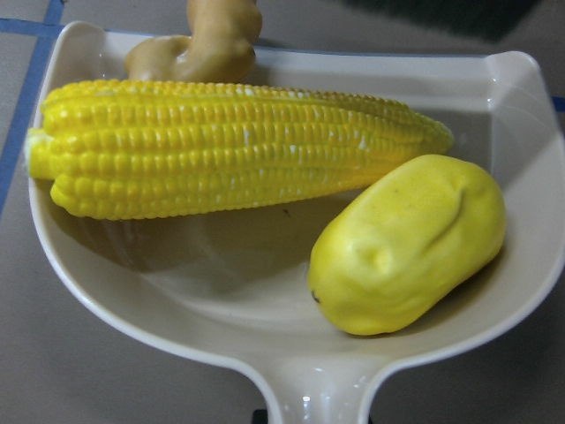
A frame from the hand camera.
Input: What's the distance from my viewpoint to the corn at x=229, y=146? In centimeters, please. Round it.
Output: 15 centimeters or so.
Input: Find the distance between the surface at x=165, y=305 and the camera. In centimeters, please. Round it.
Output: I'd say 18 centimeters.
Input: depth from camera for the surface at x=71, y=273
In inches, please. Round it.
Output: Around 6 inches.
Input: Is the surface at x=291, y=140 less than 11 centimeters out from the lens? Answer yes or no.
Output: no
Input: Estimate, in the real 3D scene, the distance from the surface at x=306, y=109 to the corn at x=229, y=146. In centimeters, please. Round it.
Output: 4 centimeters
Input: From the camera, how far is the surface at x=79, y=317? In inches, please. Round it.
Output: The depth is 8 inches.
